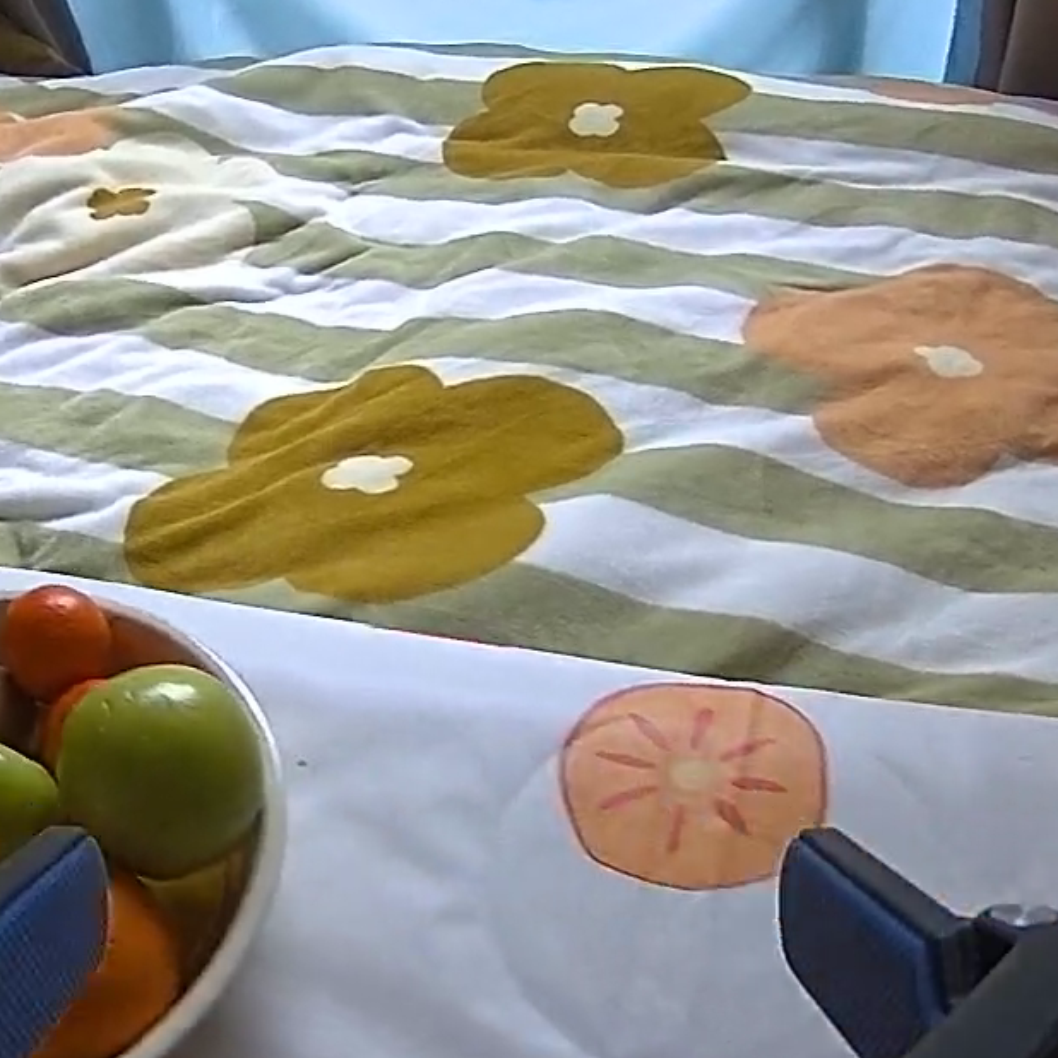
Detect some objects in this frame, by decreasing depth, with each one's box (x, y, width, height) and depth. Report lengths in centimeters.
1. orange fruit: [0, 584, 113, 116]; 36.6 cm
2. orange fruit: [560, 683, 267, 207]; 36.4 cm
3. green apple: [56, 664, 209, 216]; 30.8 cm

